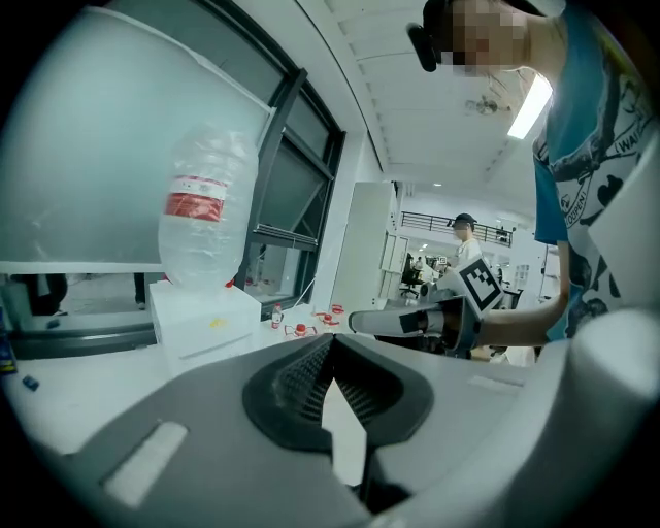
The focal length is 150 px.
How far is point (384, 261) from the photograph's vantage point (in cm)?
167.3

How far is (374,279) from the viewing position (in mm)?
1466

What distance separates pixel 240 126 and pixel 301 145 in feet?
1.70

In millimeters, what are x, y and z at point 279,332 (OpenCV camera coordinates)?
(-387, 544, 1073)

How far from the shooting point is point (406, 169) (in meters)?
2.40

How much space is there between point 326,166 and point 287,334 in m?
1.58

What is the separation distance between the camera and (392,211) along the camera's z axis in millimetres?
1526

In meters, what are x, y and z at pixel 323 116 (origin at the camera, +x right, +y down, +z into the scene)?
(-0.091, -1.591, 1.344)

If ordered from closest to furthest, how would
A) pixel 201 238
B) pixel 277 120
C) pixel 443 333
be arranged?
pixel 443 333 → pixel 201 238 → pixel 277 120

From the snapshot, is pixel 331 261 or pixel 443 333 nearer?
pixel 443 333

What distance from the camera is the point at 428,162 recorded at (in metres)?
2.15

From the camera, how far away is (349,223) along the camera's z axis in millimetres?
1580

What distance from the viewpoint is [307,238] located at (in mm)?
1531

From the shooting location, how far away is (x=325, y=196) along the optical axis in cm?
164.9

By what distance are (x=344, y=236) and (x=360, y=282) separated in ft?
1.62

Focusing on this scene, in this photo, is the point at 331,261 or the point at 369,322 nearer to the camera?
the point at 369,322

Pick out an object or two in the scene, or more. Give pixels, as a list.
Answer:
- upturned clear bottle (203,211)

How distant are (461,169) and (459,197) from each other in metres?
4.64
